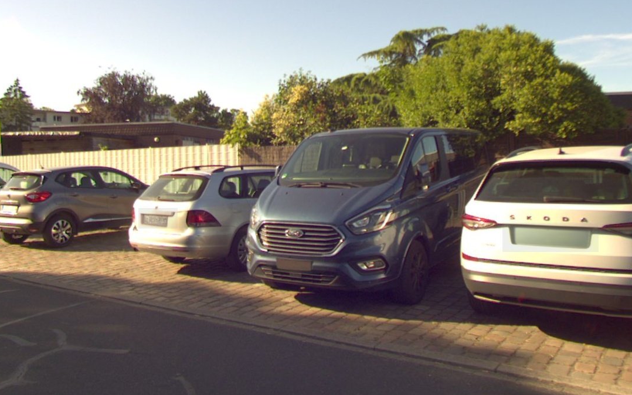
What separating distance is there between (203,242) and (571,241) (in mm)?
4546

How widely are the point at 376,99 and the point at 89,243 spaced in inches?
384

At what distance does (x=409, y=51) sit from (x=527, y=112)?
1026 cm

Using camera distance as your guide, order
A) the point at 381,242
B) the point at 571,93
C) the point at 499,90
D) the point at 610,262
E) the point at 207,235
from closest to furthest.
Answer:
the point at 610,262 < the point at 381,242 < the point at 207,235 < the point at 571,93 < the point at 499,90

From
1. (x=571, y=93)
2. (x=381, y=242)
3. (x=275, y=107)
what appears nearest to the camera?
(x=381, y=242)

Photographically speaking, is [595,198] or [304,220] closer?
[595,198]

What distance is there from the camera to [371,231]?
602 centimetres

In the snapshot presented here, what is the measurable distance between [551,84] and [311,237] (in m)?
6.95

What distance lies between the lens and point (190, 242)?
305 inches

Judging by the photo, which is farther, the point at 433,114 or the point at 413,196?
the point at 433,114

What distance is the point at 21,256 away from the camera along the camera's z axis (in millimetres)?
10190

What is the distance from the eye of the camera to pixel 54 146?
985 inches

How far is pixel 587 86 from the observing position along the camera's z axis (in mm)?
11016

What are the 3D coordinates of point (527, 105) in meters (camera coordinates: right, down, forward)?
(3.96, -1.69, 11.31)

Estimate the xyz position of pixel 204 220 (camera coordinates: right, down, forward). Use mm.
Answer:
(-1514, 303, 7836)

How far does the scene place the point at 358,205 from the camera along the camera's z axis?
6059 mm

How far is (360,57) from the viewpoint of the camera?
20.3 m

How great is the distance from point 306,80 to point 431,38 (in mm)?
6637

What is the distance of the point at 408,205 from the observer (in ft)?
20.9

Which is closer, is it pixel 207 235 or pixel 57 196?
pixel 207 235

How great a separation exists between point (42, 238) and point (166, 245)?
4.29 m

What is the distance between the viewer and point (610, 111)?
445 inches

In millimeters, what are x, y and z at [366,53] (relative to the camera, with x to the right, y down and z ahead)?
(1739, -4856, 20213)
